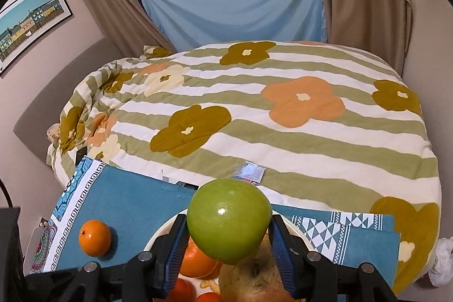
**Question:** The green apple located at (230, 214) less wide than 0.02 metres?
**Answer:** No.

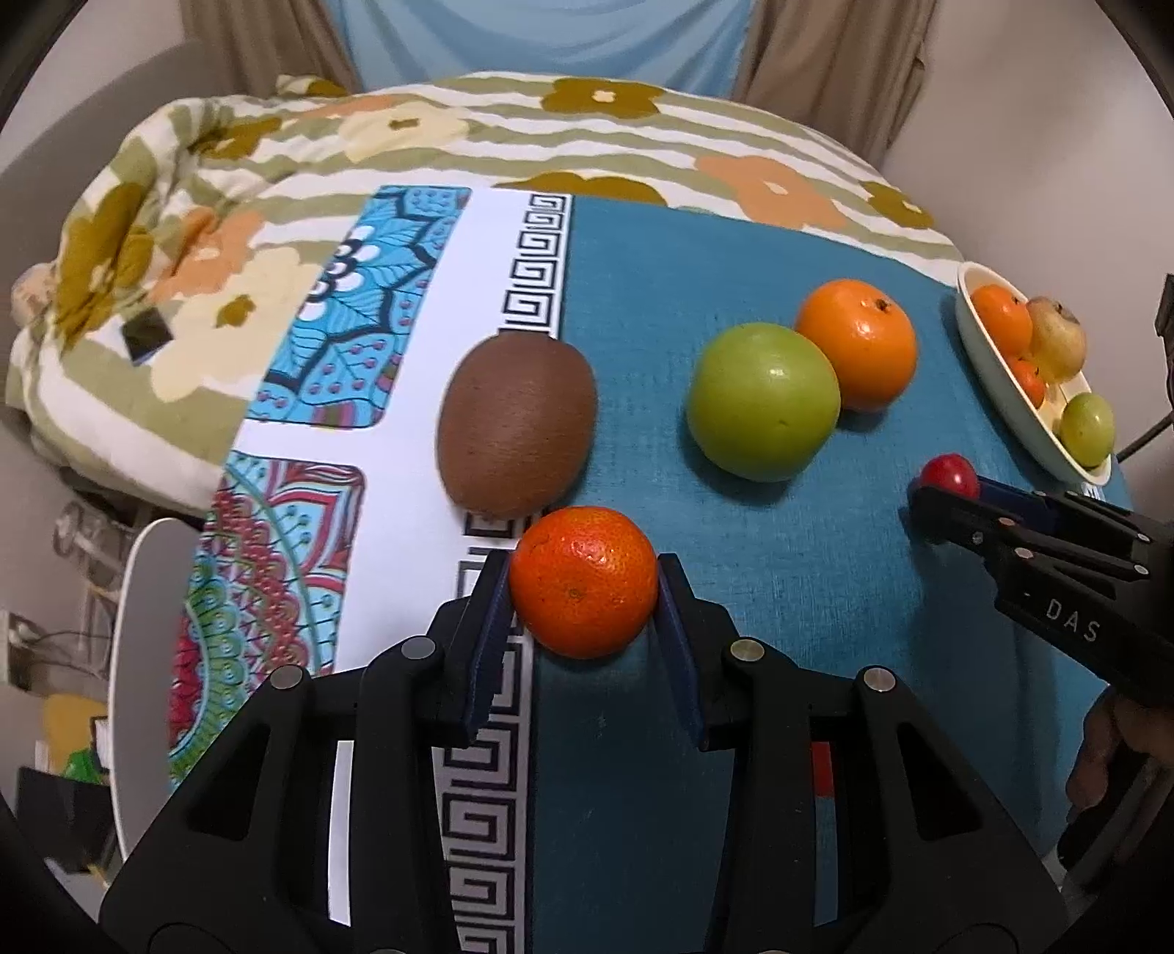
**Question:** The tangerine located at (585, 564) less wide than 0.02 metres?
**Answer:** No.

